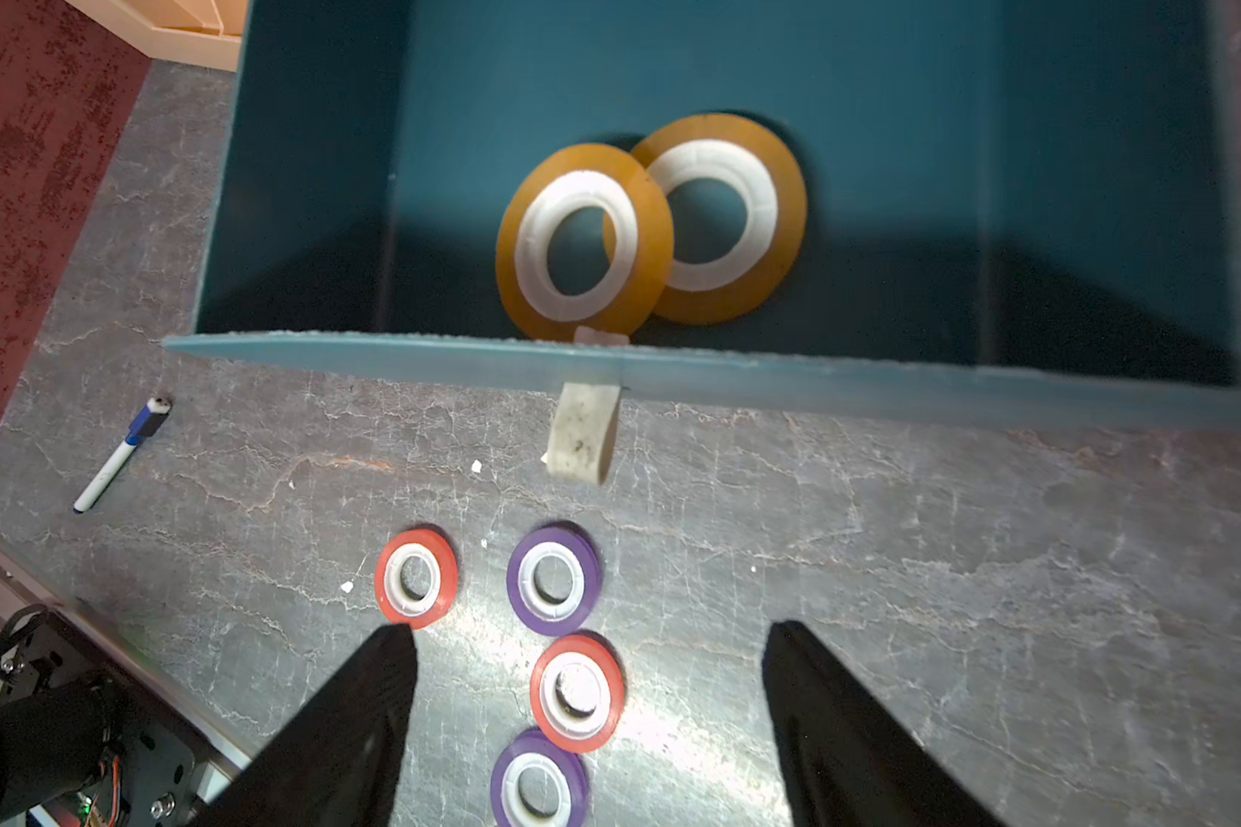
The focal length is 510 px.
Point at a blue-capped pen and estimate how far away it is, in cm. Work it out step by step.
Pixel: (157, 408)
Endpoints: (77, 512), (165, 398)
Size in the image = √((165 - 77)² + (512 - 398)²) = 144 px
Real size ≈ 11.3 cm
Distance = focal length · real size / size in the image = 510 · 11.3 / 144 = 40.0 cm
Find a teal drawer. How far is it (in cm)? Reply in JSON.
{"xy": [979, 73], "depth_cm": 12.8}
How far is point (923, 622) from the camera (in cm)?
24.2
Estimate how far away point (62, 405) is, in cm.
44.0
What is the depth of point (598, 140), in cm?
15.8
